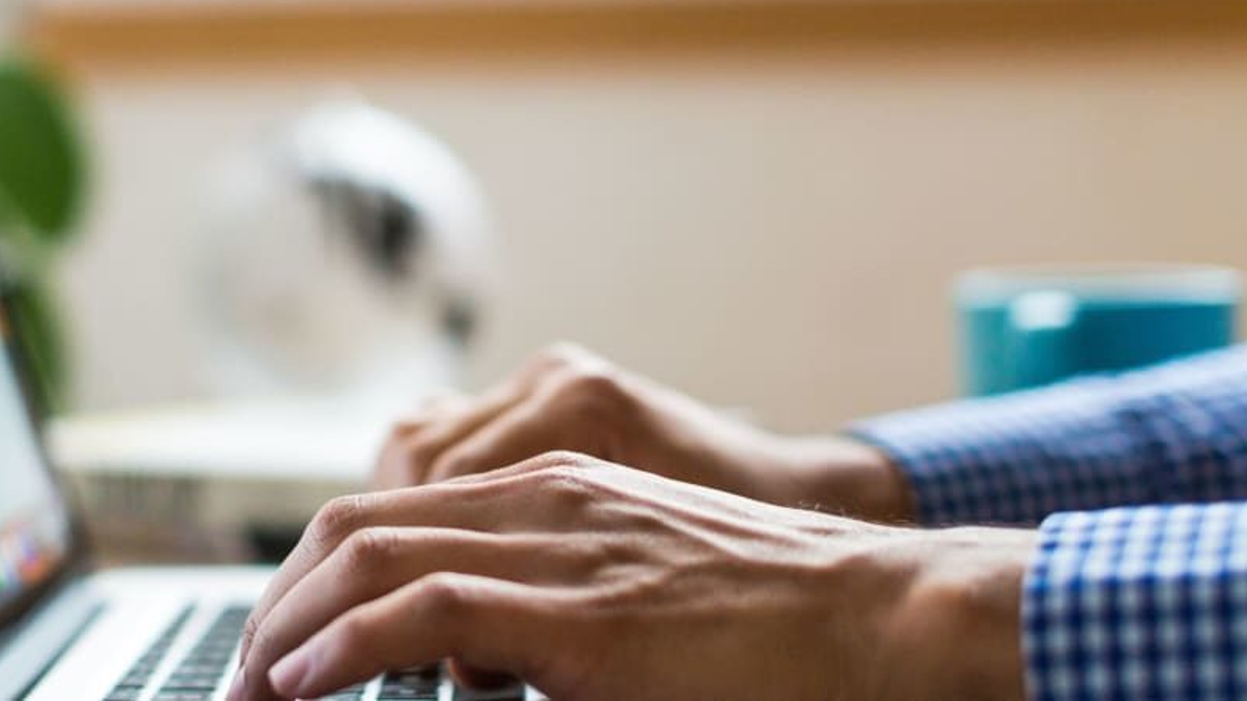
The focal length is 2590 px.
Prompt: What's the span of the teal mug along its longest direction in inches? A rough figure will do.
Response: 5 inches

